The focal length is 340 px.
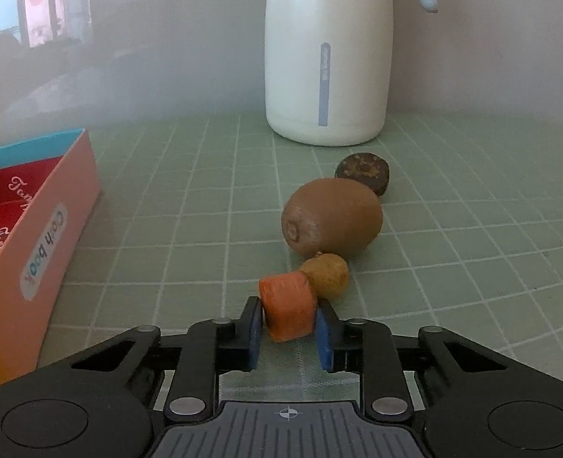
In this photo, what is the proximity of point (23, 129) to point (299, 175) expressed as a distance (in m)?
0.442

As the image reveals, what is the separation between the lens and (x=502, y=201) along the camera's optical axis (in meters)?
0.251

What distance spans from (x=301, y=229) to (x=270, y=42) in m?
0.211

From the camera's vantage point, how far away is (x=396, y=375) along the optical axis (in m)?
0.072

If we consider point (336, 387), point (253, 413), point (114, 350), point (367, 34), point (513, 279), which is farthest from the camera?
point (367, 34)

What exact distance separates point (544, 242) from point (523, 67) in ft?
1.136

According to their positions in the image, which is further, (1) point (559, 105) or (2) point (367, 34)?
(1) point (559, 105)

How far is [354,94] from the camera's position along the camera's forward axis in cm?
29.4

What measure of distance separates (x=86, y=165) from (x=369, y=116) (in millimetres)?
258

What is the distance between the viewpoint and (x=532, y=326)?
152 mm

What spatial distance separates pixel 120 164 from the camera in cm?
31.4

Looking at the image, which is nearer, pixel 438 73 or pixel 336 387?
pixel 336 387

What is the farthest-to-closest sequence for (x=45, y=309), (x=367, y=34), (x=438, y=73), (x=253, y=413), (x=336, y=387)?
(x=438, y=73) > (x=367, y=34) > (x=45, y=309) > (x=336, y=387) > (x=253, y=413)

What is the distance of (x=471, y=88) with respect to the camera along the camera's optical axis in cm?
40.5

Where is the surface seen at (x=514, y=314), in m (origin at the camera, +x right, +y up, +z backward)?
(0.134, -0.050, -0.161)

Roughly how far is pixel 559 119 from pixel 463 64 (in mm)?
238

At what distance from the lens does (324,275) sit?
0.162 meters

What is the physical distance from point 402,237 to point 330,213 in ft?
0.222

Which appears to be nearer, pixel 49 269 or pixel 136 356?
pixel 136 356

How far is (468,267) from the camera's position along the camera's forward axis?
0.635ft

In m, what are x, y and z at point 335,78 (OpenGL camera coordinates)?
(0.048, 0.133, -0.282)

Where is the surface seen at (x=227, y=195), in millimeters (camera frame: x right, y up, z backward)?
(-42, 26, -263)

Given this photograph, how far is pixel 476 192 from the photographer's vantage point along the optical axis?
0.262 metres
